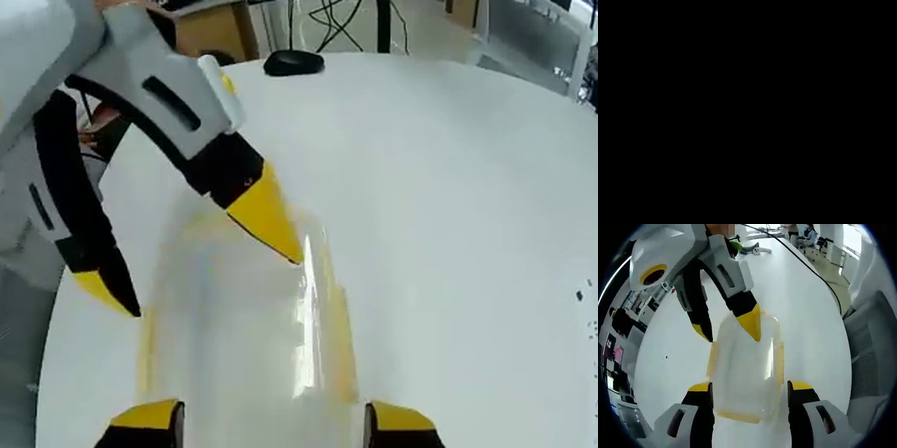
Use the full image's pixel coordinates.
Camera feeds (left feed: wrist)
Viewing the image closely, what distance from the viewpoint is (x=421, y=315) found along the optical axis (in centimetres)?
20.5

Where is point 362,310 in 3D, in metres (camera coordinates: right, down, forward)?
(0.050, 0.066, 0.212)

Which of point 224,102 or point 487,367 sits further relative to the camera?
point 487,367

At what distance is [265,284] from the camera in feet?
0.758

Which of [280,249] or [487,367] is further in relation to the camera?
[487,367]

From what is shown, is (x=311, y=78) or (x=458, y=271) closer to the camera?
(x=458, y=271)

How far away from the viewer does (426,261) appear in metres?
0.231

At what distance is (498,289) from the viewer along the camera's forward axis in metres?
0.208

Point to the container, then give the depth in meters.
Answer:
[246, 367], 0.192 meters

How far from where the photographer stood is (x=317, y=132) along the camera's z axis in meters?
0.340

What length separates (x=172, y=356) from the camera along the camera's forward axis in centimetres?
19.9

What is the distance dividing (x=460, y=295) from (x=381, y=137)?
0.666ft

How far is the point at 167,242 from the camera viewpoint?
26.7 centimetres

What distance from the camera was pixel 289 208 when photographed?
275mm

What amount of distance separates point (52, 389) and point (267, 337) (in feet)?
0.794

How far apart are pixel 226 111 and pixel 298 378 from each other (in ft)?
0.585

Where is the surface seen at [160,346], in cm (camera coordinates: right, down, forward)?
(-11.5, 10.1, 20.4)

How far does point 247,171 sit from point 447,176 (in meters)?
0.260
